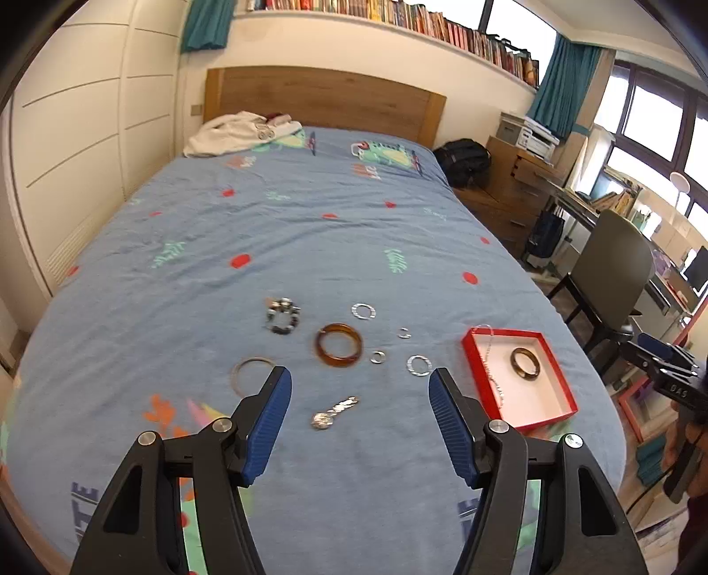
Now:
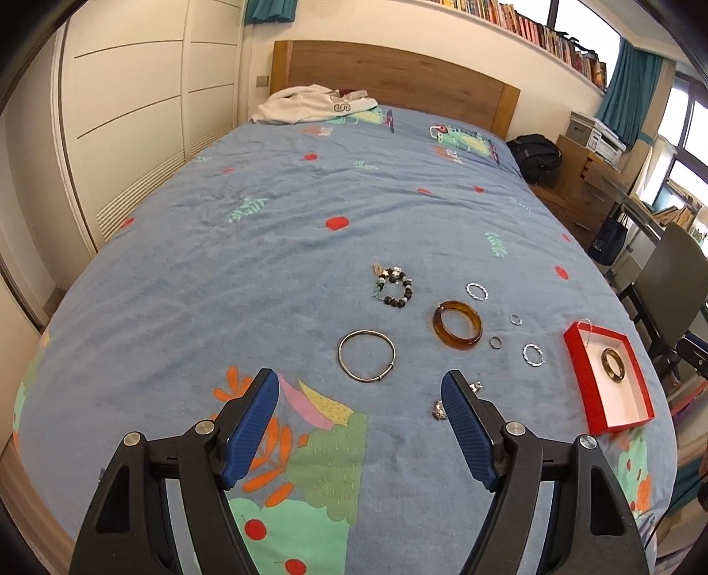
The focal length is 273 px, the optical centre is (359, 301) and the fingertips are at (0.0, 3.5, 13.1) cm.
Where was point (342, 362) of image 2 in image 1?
[235, 385]
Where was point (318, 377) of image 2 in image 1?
[216, 398]
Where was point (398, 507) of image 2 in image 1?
[284, 503]
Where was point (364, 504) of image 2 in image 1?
[256, 499]
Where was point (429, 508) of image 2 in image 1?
[313, 505]
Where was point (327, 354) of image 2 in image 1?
[223, 379]
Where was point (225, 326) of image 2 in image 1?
[149, 361]
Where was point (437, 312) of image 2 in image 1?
[319, 336]
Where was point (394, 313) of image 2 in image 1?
[280, 340]
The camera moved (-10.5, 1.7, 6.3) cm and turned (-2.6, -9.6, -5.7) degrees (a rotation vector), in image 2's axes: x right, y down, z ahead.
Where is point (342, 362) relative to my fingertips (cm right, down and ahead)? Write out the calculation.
Same point in image 1: (235, 385)
Lens distortion: too large to triangulate
Depth ≈ 31.0 cm
Right of the camera = (x - centre x) × depth / focal length = (342 - 359) × 31.0 / 273 = -1.9 cm
Down from the camera = (y - centre y) × depth / focal length = (362 - 301) × 31.0 / 273 = 6.9 cm
From the fingertips = (right, down, depth) - fingertips = (-1.9, 6.9, 31.0) - (0.0, 3.5, 13.1) = (-1.9, 3.4, 17.9) cm
Would the fingertips close on that exact spot? no
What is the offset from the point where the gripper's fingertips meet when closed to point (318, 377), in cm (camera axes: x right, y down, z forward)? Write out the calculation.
Same point in image 1: (216, 398)
Lens distortion: too large to triangulate
Depth ≈ 29.2 cm
Right of the camera ≈ -4.6 cm
Down from the camera ≈ 8.3 cm
From the fingertips = (right, down, depth) - fingertips = (-4.6, 8.3, 29.2) - (0.0, 3.5, 13.1) = (-4.6, 4.8, 16.1) cm
Would the fingertips close on that exact spot? no
